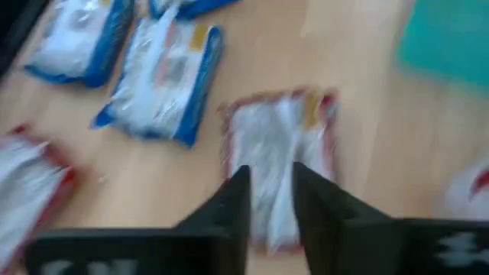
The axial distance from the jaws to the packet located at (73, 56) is 19.5 cm.
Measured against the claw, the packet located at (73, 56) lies left.
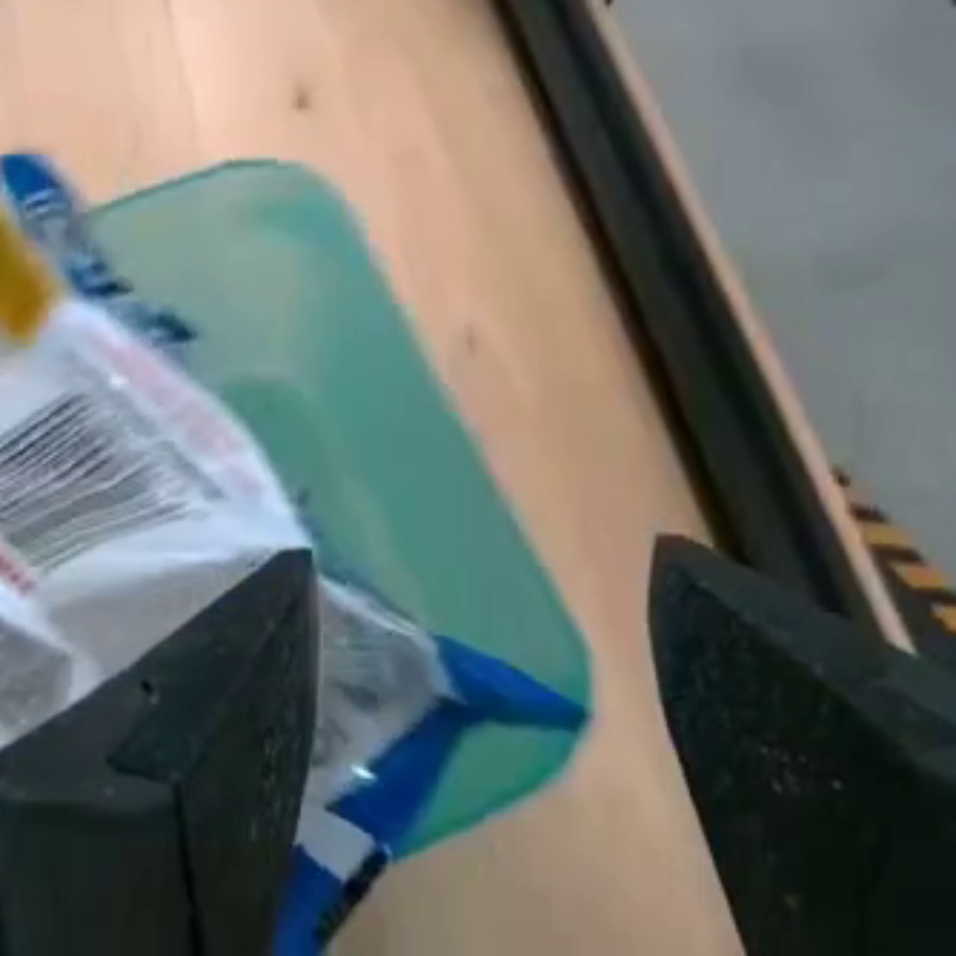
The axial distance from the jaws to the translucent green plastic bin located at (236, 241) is 15.8 cm.
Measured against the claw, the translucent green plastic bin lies left.
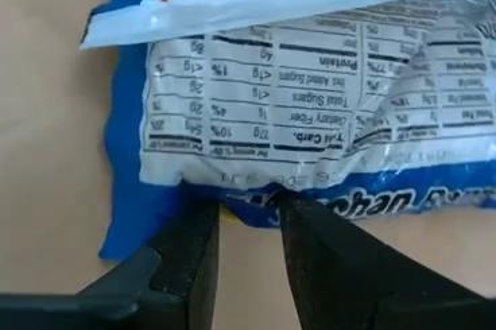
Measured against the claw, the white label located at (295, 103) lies right.
